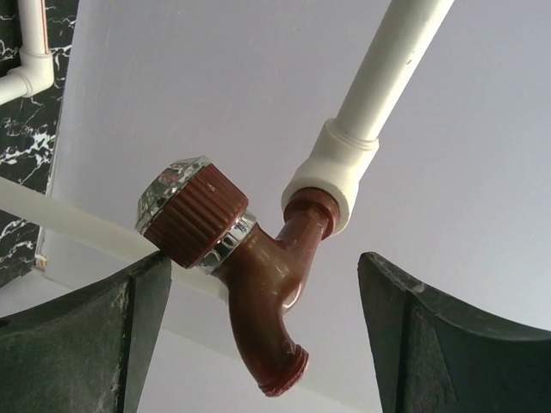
<question>The white socket seen at 331,176 is how far from the camera? Roughly is fine.</question>
<answer>The depth is 20 centimetres.</answer>
<question>How far away does the brown faucet seen at 261,275 sit from the point where this was shot? Roughly is fine.</question>
<answer>Maybe 14 centimetres.</answer>
<question>depth of pixel 284,129
Roughly is fine.</question>
<answer>It's about 58 centimetres away.</answer>
<question>Tell me if pixel 133,144 is nearer to the camera than 100 centimetres. Yes or no?</question>
<answer>yes</answer>
<question>So how far away from us is pixel 66,316 in this picture? Roughly is fine.</question>
<answer>The camera is 8 centimetres from pixel 66,316.</answer>
